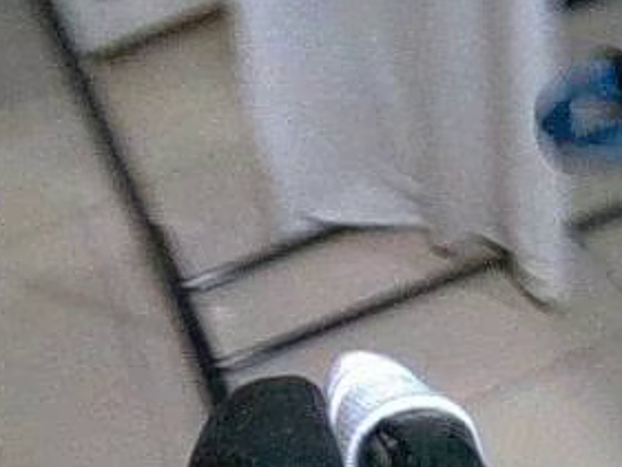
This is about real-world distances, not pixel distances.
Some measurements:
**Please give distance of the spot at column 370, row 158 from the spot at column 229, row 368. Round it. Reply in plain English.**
Best guess: 11 inches.

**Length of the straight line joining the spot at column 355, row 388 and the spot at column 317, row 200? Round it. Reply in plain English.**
I'd say 40 inches.

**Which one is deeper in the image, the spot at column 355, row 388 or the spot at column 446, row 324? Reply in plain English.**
Probably the spot at column 446, row 324.

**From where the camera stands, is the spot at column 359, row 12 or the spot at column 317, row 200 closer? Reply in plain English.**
The spot at column 359, row 12 is nearer the lens.

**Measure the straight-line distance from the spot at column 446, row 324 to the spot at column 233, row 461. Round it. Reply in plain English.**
About 39 inches, straight-line.

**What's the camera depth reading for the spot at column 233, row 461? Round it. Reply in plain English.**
The depth is 3 inches.

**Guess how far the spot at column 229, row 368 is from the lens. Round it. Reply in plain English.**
41 inches from the camera.

